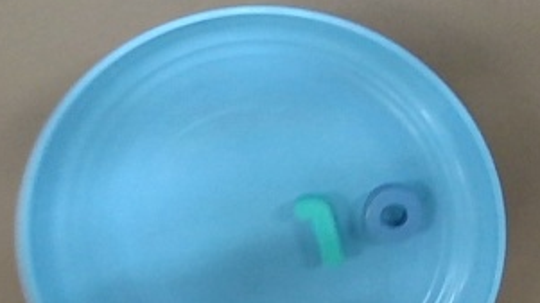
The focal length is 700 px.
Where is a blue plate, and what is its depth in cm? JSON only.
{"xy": [180, 278], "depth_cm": 30.8}
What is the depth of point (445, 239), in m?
0.296
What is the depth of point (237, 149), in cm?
28.9
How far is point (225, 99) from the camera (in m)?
0.282
